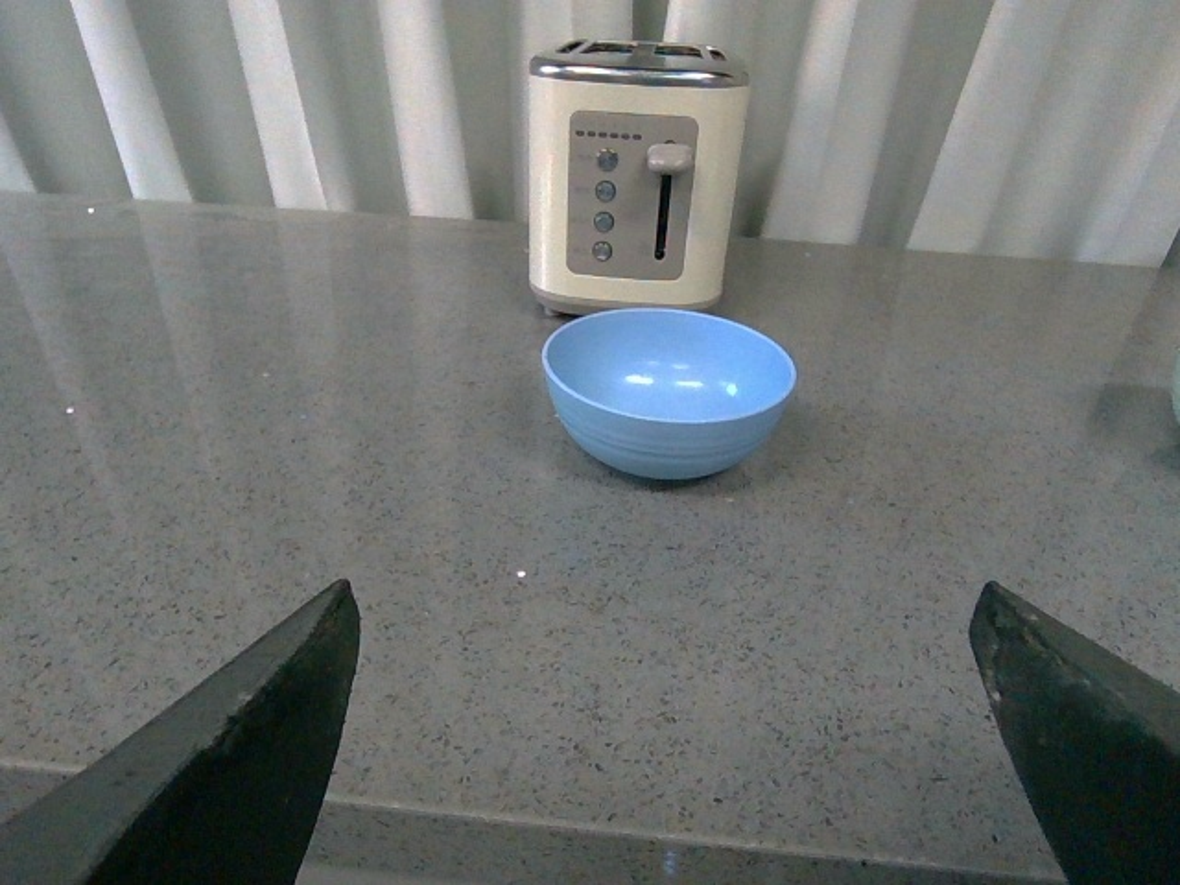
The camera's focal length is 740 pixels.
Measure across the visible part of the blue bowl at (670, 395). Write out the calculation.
Real size ≈ 12.3 cm
Edges: (550, 393), (788, 393)
Size in pixels = 788 − 550 = 238 px
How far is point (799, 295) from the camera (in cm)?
64.9
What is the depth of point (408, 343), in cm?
53.1
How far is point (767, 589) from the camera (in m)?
0.33
